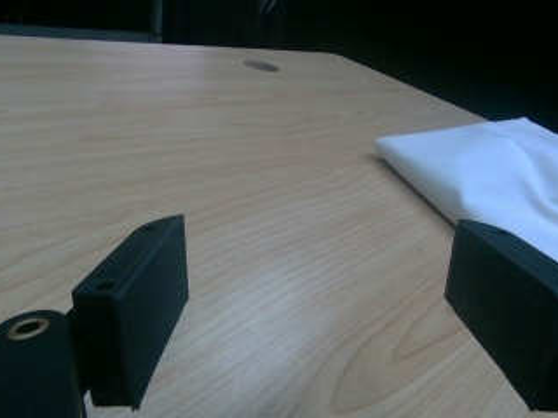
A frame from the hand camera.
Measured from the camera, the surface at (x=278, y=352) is 148mm away.
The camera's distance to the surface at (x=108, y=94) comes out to 323mm.
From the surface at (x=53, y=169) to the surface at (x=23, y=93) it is 120mm.
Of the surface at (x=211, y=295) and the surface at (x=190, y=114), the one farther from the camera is the surface at (x=190, y=114).
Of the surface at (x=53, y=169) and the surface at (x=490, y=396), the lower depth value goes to the surface at (x=490, y=396).
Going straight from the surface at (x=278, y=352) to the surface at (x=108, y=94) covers 276mm.
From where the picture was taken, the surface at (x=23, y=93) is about 289mm away.
